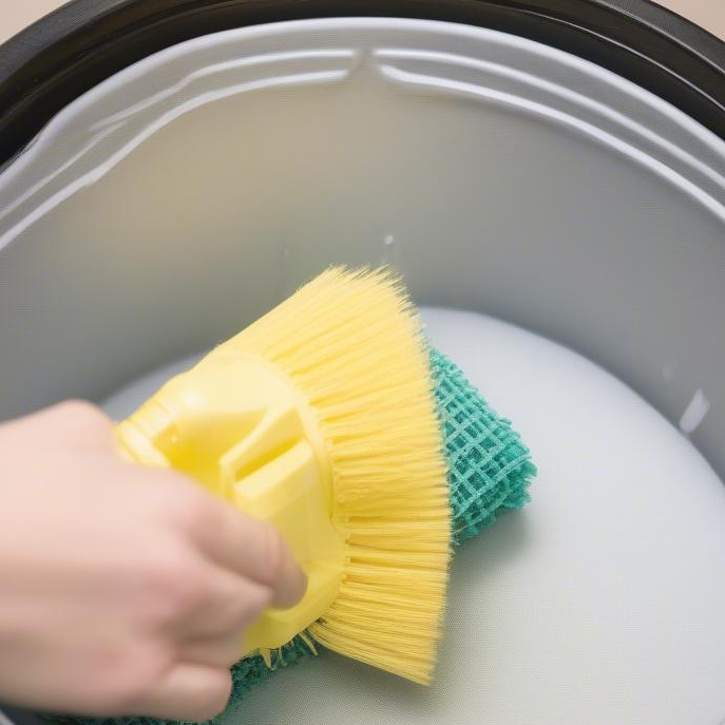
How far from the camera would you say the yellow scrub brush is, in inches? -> 24.8 inches
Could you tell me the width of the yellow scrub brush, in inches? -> 5.0 inches
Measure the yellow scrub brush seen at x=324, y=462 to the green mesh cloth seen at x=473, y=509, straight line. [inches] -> 2.9 inches
